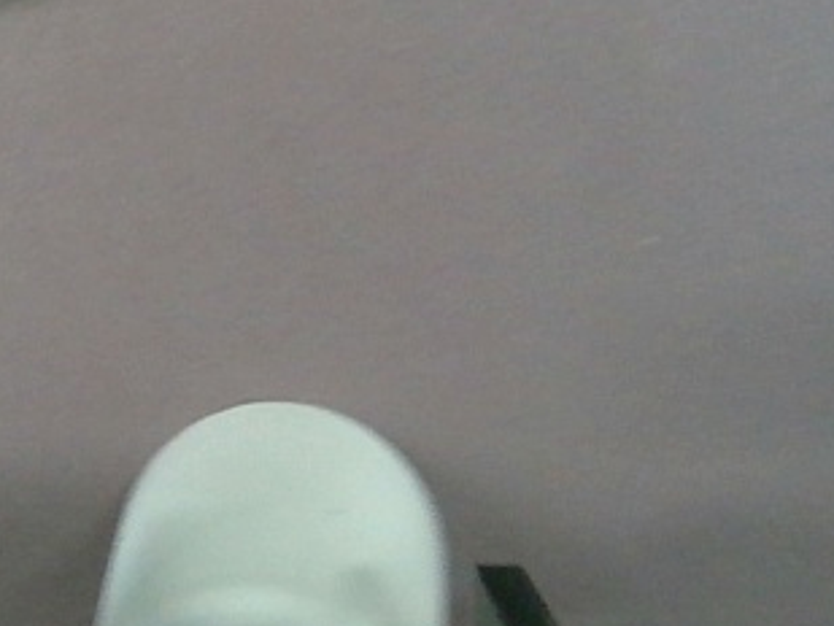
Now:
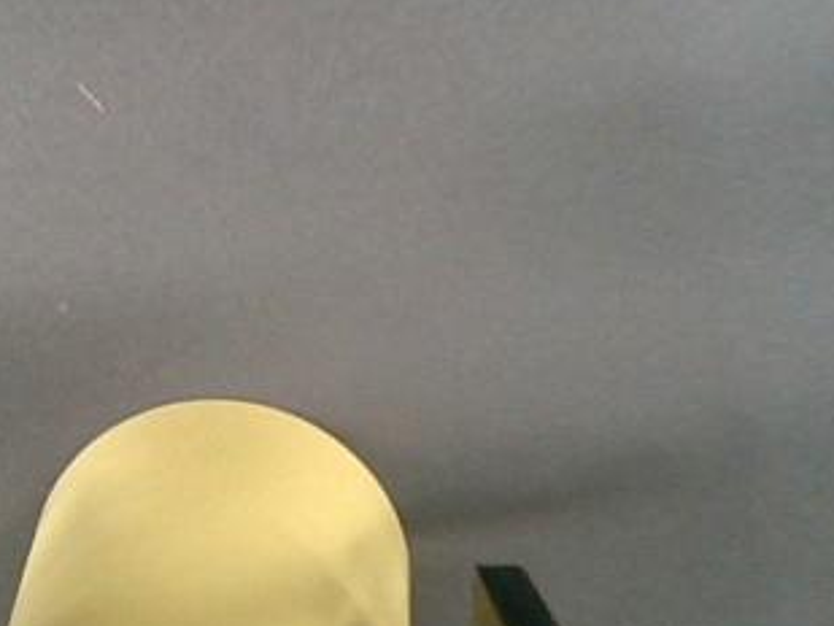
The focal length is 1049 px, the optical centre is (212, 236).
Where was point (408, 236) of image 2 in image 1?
out of view
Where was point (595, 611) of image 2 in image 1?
out of view
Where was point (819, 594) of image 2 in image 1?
out of view
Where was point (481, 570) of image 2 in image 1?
on the gripper
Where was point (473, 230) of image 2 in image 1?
out of view
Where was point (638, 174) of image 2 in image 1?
out of view
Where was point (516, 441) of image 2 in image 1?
out of view
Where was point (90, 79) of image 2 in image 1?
out of view
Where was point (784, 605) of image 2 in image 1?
out of view
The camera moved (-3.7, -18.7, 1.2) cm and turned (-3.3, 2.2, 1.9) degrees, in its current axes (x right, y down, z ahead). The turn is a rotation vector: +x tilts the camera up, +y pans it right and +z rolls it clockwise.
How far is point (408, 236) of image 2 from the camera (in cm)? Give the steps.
Match in image 1: out of view, so can't triangulate
Estimated depth ≈ 20.0 cm
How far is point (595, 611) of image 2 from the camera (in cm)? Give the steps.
Match in image 1: out of view, so can't triangulate
Estimated depth ≈ 21.0 cm
